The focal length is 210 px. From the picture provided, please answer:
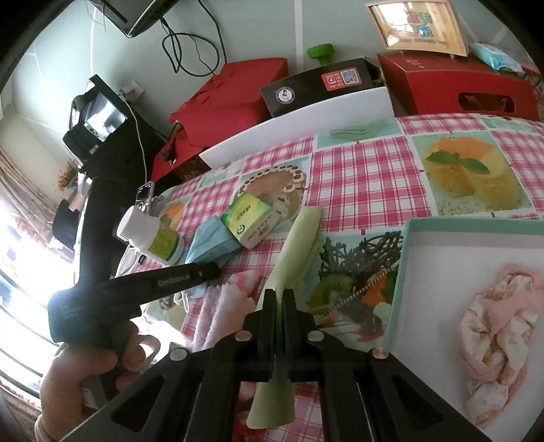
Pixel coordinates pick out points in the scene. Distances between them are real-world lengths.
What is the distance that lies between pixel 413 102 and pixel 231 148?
351mm

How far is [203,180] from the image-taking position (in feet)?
1.256

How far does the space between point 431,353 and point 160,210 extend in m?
0.529

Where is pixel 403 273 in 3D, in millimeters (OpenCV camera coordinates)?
(74, 20, 103)

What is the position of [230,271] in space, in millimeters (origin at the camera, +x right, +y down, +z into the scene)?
(-48, 34, 216)

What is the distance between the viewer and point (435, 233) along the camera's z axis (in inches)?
4.31

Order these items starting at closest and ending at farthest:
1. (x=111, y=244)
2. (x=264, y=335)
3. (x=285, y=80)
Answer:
(x=264, y=335)
(x=285, y=80)
(x=111, y=244)

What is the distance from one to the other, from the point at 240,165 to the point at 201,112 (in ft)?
0.487

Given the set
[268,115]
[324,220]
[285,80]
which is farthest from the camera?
[268,115]

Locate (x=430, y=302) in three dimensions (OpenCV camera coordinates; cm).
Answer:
(9.9, 4.0, 10.2)

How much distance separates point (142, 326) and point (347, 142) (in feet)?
1.269

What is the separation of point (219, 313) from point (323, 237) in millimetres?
107

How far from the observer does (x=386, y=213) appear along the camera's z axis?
0.156 m

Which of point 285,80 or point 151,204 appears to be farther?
point 151,204

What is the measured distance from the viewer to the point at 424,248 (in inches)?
4.76

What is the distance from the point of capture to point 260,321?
0.089 m

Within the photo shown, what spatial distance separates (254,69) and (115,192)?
55.3 centimetres

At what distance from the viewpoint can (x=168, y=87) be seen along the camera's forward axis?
0.534 m

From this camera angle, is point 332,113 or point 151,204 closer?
point 332,113

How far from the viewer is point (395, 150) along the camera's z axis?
18.2 centimetres

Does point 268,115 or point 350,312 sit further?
point 268,115

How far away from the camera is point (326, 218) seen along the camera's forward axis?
187mm

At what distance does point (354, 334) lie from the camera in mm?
122
